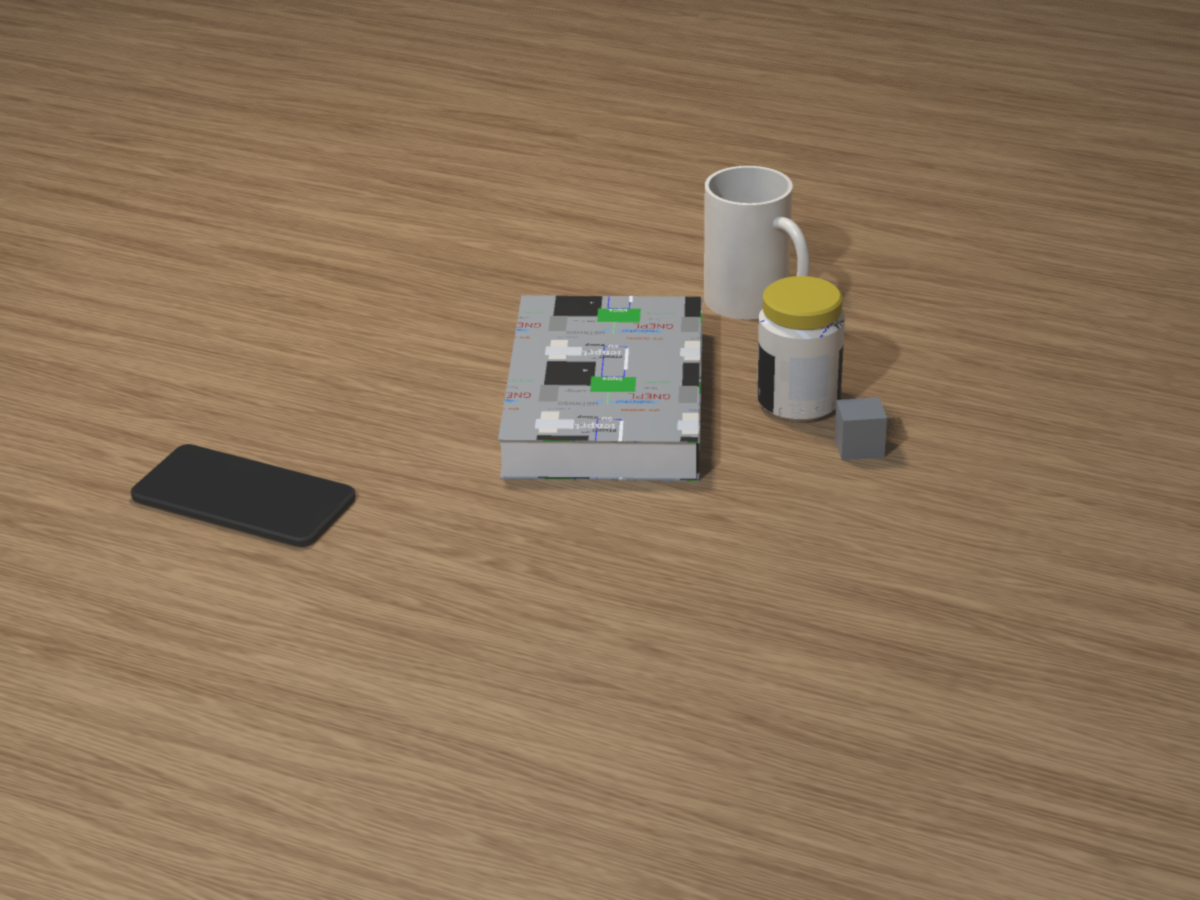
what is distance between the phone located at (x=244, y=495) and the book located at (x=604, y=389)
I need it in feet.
0.9 feet
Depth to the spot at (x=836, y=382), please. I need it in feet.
5.3 feet
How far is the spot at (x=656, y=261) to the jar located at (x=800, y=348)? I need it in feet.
1.0 feet
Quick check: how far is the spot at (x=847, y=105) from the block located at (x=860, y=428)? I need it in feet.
2.1 feet
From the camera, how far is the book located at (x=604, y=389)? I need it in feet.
5.3 feet
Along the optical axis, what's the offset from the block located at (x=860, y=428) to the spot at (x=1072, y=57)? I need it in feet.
2.0 feet
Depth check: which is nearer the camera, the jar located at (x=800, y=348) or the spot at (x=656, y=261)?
the jar located at (x=800, y=348)
